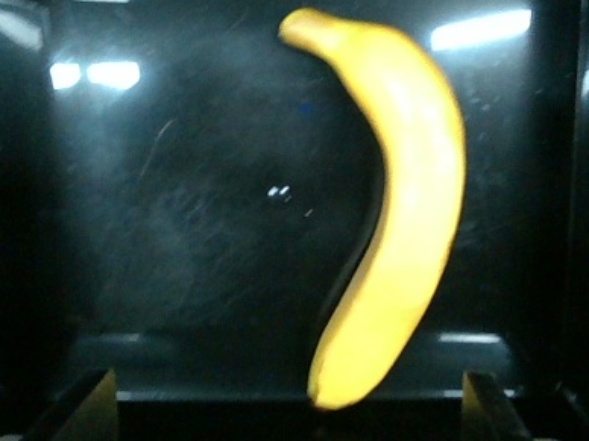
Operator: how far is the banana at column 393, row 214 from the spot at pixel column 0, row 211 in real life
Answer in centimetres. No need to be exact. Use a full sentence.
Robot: distance from the spot at pixel column 0, row 211 to the banana at column 393, row 214 is roughly 20 cm
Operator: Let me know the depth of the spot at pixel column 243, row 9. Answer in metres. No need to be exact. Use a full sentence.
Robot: The spot at pixel column 243, row 9 lies at roughly 0.28 m from the camera.
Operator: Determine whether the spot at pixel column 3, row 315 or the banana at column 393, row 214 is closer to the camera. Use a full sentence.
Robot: Between the spot at pixel column 3, row 315 and the banana at column 393, row 214, the one that comes first in depth is the banana at column 393, row 214.
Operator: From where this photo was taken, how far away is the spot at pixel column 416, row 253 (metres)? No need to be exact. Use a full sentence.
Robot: The distance between the lens and the spot at pixel column 416, row 253 is 0.25 m.
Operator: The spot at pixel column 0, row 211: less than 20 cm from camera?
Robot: No
